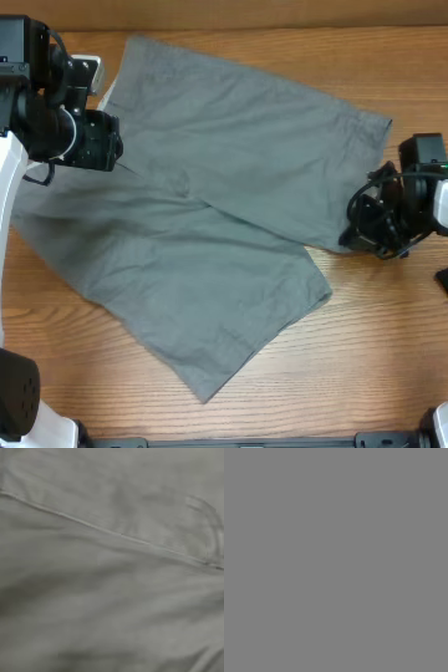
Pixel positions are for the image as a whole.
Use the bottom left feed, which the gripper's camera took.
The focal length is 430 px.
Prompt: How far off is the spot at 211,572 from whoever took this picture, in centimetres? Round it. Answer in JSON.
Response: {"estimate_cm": 31}

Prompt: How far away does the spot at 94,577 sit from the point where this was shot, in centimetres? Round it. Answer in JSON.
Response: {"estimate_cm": 30}

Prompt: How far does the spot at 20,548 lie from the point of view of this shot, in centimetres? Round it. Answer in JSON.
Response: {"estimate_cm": 30}

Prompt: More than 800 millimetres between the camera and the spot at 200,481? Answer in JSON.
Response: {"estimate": false}

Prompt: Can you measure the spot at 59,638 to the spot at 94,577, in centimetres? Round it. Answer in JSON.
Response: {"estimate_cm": 5}

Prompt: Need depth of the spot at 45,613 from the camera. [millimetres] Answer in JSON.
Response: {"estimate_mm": 298}

